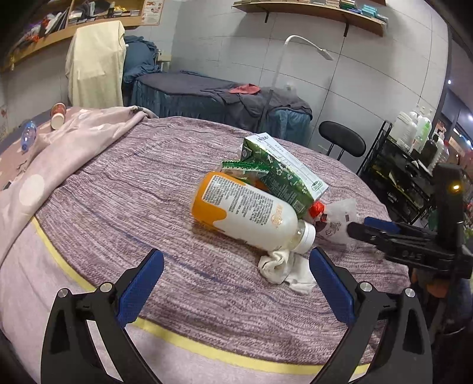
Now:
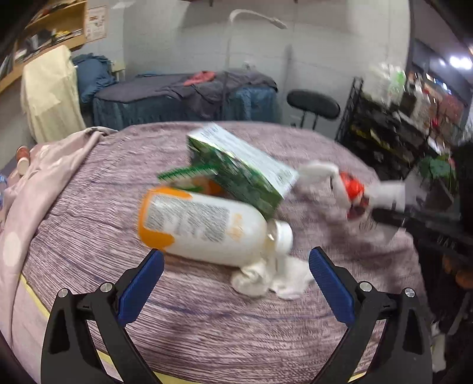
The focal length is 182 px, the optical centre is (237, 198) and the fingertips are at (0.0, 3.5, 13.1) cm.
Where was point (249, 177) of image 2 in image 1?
[290, 179]
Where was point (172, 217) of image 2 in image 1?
[228, 196]
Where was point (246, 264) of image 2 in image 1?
[276, 249]
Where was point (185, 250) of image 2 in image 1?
[231, 226]
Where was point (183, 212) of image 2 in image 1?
[238, 194]
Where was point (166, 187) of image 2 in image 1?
[222, 172]
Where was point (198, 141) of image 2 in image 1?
[253, 143]
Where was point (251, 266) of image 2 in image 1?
[279, 251]
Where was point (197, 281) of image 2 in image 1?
[231, 256]
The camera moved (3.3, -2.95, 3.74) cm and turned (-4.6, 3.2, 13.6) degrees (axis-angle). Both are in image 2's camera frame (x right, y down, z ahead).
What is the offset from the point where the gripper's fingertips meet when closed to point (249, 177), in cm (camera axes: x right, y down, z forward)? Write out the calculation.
Same point in image 1: (290, 179)
Lens distortion: too large to triangulate
Estimated depth ≈ 16.2 cm
Right of the camera = (x - centre x) * depth / focal length = (249 - 237) * 16.2 / 182 = 1.1 cm
Down from the camera = (y - centre y) * depth / focal length = (177 - 198) * 16.2 / 182 = -1.9 cm
Offset = (right, down, depth) - fingertips = (1.1, -1.9, 16.2) - (0.0, 3.5, 13.1) = (1.1, -5.4, 3.1) cm
Would the fingertips close on that exact spot? no
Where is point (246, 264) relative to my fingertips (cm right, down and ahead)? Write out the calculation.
Same point in image 1: (276, 249)
Lens distortion: small
With the camera's turn undone = (276, 249) rotated by (4.6, -3.2, -13.6) degrees = (274, 224)
Parallax in y = 224 - 264 = -40 px
Pixels from centre = 224 - 198 = 26 px
Depth = (focal length * move down - pixels from centre * move ahead) / parallax = (182 * (-2.95) - 26 * 3.74) / (-40) = (-536.9 - 97.24) / (-40) = -634.14 / (-40) = 15.9 cm
Right of the camera ≈ 0.9 cm
Down from the camera ≈ 6.0 cm
Offset = (right, down, depth) - fingertips = (0.9, 6.0, 15.9) - (0.0, 3.5, 13.1) = (0.9, 2.5, 2.8) cm
Would the fingertips close on that exact spot? no
